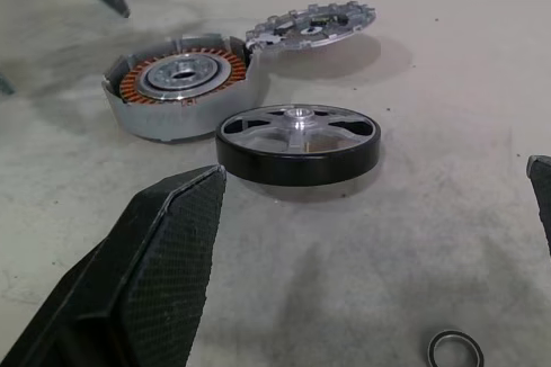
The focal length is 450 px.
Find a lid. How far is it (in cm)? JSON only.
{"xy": [320, 25], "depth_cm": 31.5}
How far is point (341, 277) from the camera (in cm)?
18.7
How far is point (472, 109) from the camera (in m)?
0.277
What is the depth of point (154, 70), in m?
0.282
